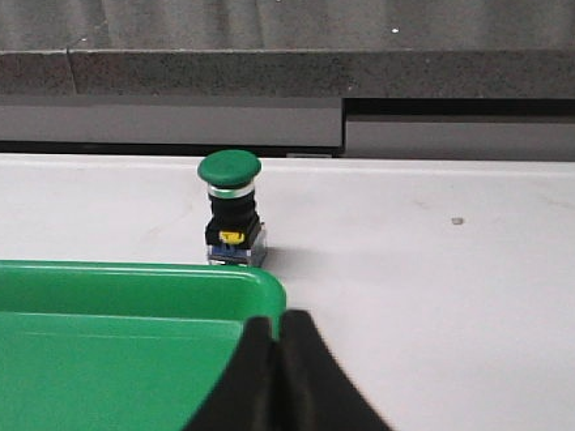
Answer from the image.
Find the depth of the point at (180, 144).
(1) 318 mm (2) 574 mm
=> (2) 574 mm
How far off is the point at (3, 359) from whoever took this picture?
(1) 573 mm (2) 226 mm (3) 360 mm
=> (3) 360 mm
Please estimate how far the green tray at (54, 385) lies from the point at (180, 144).
(1) 280 mm (2) 167 mm
=> (1) 280 mm
What's the distance to the white table at (537, 281) from the camera position?
(1) 402 mm (2) 781 mm
=> (1) 402 mm
